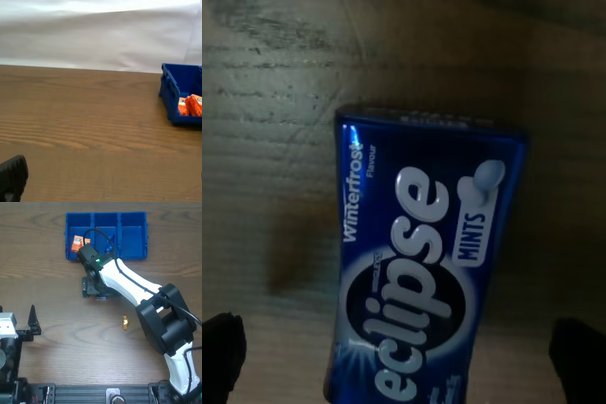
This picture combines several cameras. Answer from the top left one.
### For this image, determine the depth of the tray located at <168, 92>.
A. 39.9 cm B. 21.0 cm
A.

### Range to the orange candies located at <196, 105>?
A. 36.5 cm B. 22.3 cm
A.

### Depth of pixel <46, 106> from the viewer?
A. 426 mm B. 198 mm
A.

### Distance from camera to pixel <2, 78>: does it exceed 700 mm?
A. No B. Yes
A.

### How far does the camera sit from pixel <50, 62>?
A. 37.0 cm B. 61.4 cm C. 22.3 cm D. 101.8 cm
B.

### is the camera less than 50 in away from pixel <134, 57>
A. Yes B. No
A.

